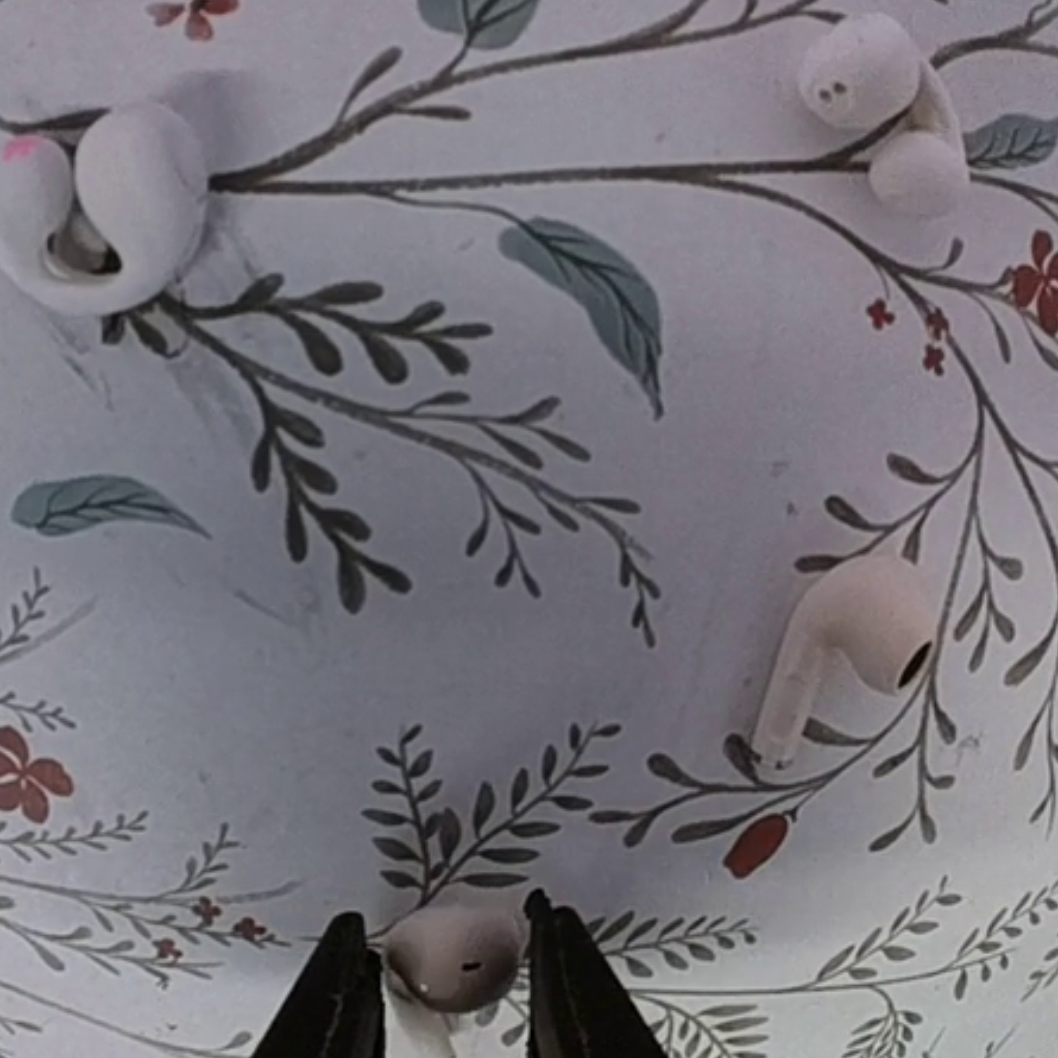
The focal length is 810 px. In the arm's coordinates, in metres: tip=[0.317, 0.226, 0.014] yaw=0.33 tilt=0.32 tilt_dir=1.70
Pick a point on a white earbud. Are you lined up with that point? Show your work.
White earbud: pixel (136, 181)
Where the gripper would land: (453, 943)
Error right in the picture ~ -0.030 m
Error up in the picture ~ 0.091 m
Picture right, in the arm's axes = (cos(yaw), sin(yaw)) = (cos(0.33), sin(0.33)) = (0.946, 0.324)
Picture up, in the arm's axes = (-sin(yaw), cos(yaw)) = (-0.324, 0.946)
Move = error right * picture right + error up * picture up = -0.030 * (0.946, 0.324) + 0.091 * (-0.324, 0.946) = (-0.058, 0.076) m
Target = tip + move = (0.317, 0.226) + (-0.058, 0.076) = (0.259, 0.302) m
Distance to move = sqrt((-0.058)**2 + 0.076**2) = 0.096 m
Lined up (within 0.02 m)? 0.096 >= 0.02, so no
